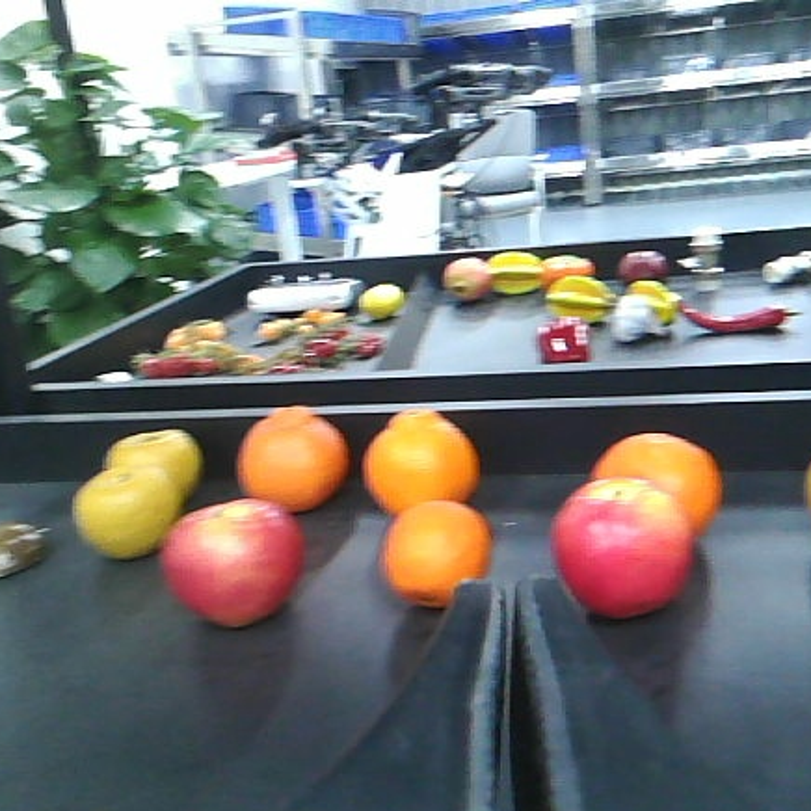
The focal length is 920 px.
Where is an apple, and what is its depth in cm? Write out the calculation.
Pixel: (231, 557)
Edge pixels: (216, 505), (255, 622)
Size in pixels = √((255 − 216)² + (622 − 505)²) = 123 px
True size ≈ 9.0 cm
Depth = focal length × true size ÷ size in pixels = 920 × 9.0 ÷ 123 = 67.3 cm
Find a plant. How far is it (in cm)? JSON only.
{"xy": [99, 242], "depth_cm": 228.8}
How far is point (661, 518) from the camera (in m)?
0.627
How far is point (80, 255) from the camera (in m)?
2.249
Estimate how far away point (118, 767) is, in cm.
55.6
